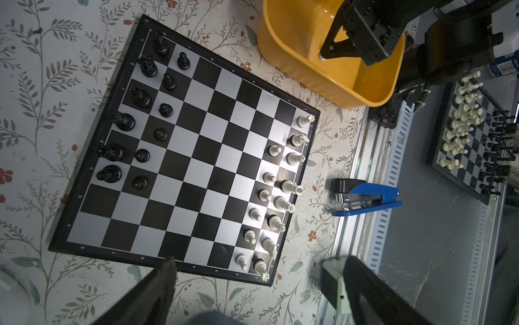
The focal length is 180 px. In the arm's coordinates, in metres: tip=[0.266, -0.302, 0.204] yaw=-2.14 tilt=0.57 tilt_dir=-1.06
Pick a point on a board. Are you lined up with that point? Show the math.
Board: pixel (196, 157)
Spot straight below the gripper: (222, 204)
Gap right in the picture ≈ -0.035 m
Gap up in the picture ≈ 0.062 m
Picture right, in the arm's axes = (cos(yaw), sin(yaw)) = (cos(-2.14), sin(-2.14)) = (-0.539, -0.842)
Picture up, in the arm's axes = (-sin(yaw), cos(yaw)) = (0.842, -0.539)
Move = gap right * picture right + gap up * picture up = -0.035 * (-0.539, -0.842) + 0.062 * (0.842, -0.539) = (0.071, -0.004) m
New position = tip + move = (0.266, -0.302) + (0.071, -0.004) = (0.337, -0.306) m
Length of the move = sqrt(0.071^2 + (-0.004)^2) = 0.071 m
Lined up (within 0.02 m)? 0.071 >= 0.02, so no
